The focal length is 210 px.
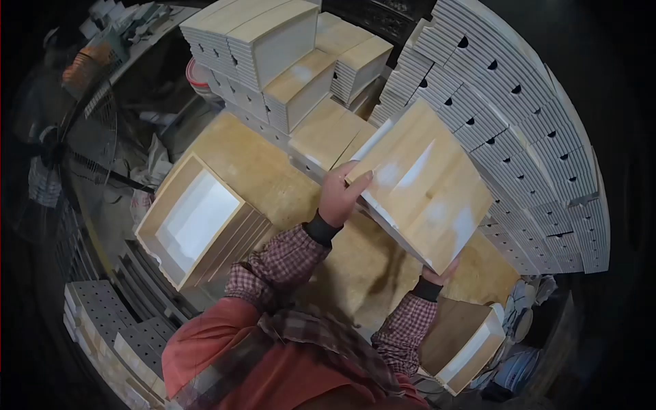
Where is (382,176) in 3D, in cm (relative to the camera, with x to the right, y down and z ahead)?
(9.0, -3.0, 29.5)

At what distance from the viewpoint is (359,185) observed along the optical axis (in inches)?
10.79

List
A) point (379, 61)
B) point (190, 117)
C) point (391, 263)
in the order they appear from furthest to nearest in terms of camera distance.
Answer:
point (190, 117), point (391, 263), point (379, 61)

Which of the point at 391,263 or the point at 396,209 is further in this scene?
the point at 391,263

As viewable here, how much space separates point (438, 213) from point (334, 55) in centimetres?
42.0

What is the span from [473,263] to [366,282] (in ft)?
1.365

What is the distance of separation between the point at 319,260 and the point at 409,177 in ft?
0.603

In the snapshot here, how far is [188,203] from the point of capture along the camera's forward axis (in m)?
0.345

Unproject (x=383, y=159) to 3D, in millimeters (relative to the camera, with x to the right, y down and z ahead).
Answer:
(92, -56, 292)

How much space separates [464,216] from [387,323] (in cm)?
25.7

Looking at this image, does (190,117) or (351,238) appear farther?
(190,117)

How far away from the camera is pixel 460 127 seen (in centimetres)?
36.4

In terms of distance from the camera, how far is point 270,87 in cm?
39.1

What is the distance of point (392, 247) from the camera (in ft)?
1.992

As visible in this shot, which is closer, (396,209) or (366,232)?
(396,209)

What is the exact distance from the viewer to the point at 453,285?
1.938 feet

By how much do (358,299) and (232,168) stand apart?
1.807 feet

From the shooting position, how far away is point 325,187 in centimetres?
30.2

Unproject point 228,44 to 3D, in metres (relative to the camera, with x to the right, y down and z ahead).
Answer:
(-0.165, -0.276, 0.277)

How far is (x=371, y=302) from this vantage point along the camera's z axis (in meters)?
0.564

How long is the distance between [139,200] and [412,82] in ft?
4.708

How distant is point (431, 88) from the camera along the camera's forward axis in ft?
1.106

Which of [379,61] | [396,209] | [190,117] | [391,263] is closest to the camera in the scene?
[396,209]
